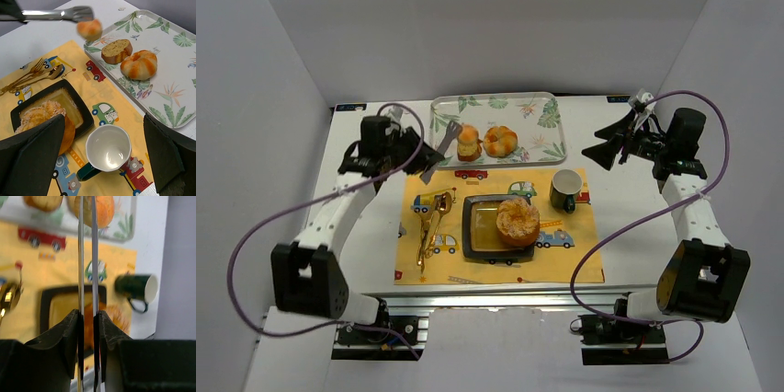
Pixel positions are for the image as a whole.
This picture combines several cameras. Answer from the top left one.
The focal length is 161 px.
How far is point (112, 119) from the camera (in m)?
0.431
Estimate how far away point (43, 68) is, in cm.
57.4
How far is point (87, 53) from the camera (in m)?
0.573
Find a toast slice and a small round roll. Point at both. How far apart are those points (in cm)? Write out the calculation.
Toast slice: pixel (116, 48), depth ≈ 52.8 cm
Small round roll: pixel (89, 29), depth ≈ 40.6 cm
Offset across the image ≈ 7.5 cm
Depth offset = 52.8 - 40.6 = 12.2 cm
Distance = √(offset across the image² + depth offset²) = √(7.5² + 12.2²) = 14.3 cm
